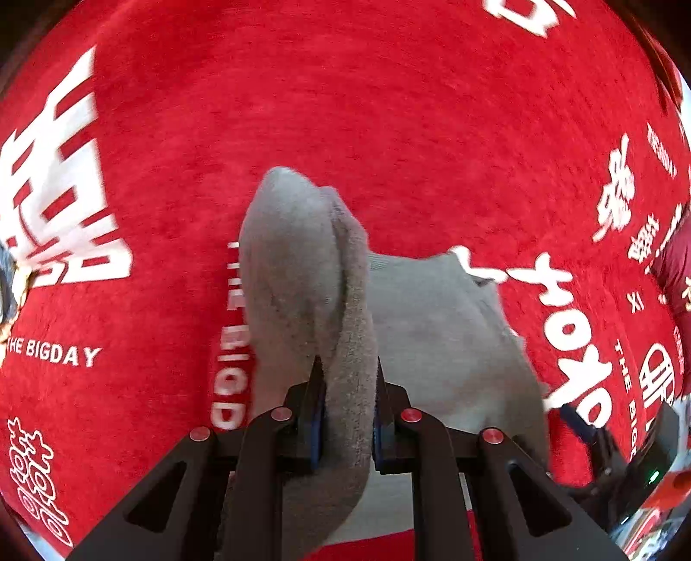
[request] The surface at 362,442 and the grey garment @ 302,268: which is further from the camera?
[reply] the grey garment @ 302,268
[request] Taking 10 cm as the threshold, is the surface at 397,227 beyond it from the camera? Reply YES or NO.
[reply] YES
[request] Which sits closer to the camera, the surface at 486,202 or the surface at 515,96, in this frame?
[reply] the surface at 515,96
[request] Could you tell me how far apart the surface at 362,442 and the grey garment @ 302,268 really are? (Unit: cm)
[reply] 8.1 cm
[request] Distance, the surface at 486,202 to the surface at 222,168? (Unit: cm)
[reply] 27.5 cm
[request] The surface at 243,330 or the surface at 405,86: which one is farther away from the camera?
[reply] the surface at 243,330
[request] Guess how far the surface at 222,168 is from the lens. (Unit: cm)
[reply] 21.3 cm
[request] Estimate how far the surface at 243,330 lies from the surface at 405,86 in the physical scene. (Unit: cm)
[reply] 28.4 cm
